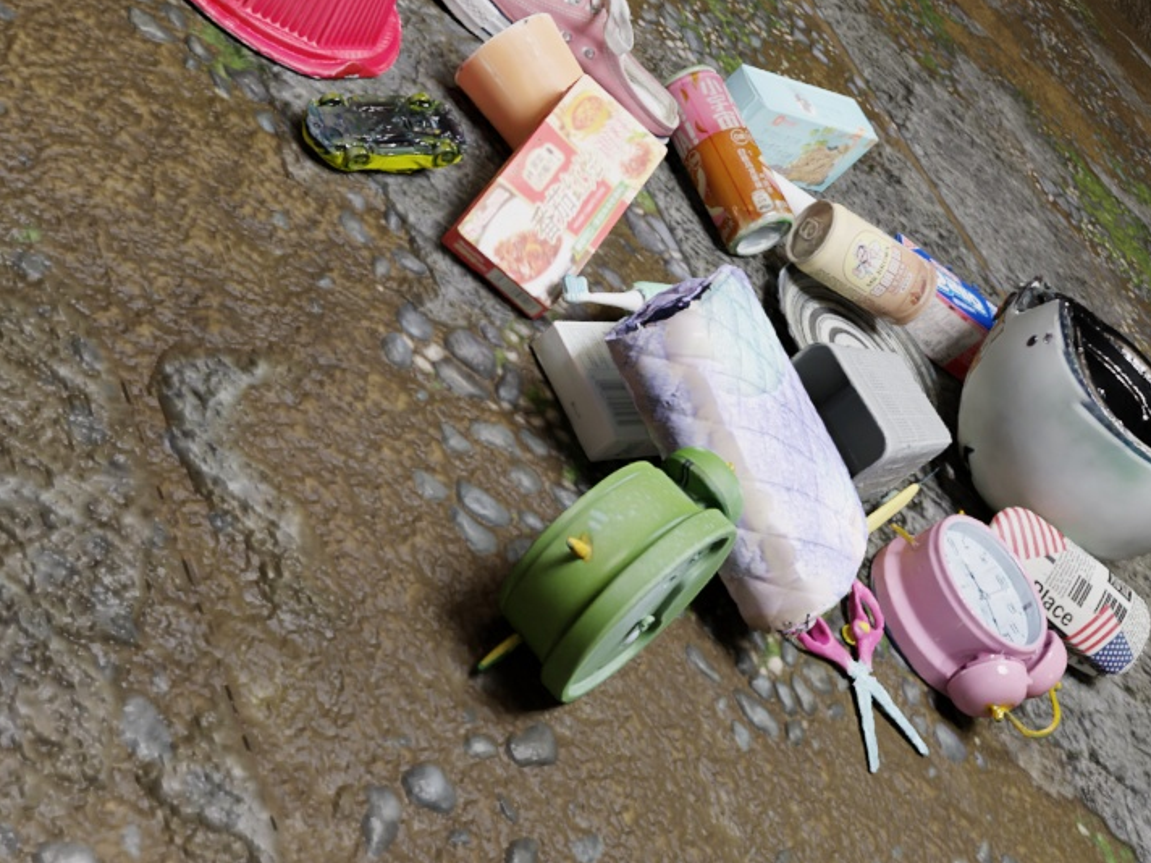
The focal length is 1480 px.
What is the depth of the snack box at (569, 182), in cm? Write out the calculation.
Edges: (631, 115), (488, 282)
Physical size ≈ 13.6 cm
Apparent size = √((631 - 488)² + (282 - 115)²) = 220 px
Distance from the camera = focal length · physical size / apparent size = 1480 · 13.6 / 220 = 91.5 cm
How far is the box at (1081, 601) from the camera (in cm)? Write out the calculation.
Edges: (991, 522), (1142, 652)
Physical size ≈ 14.3 cm
Apparent size = √((1142 - 991)² + (652 - 522)²) = 199 px
Distance from the camera = focal length · physical size / apparent size = 1480 · 14.3 / 199 = 106.4 cm
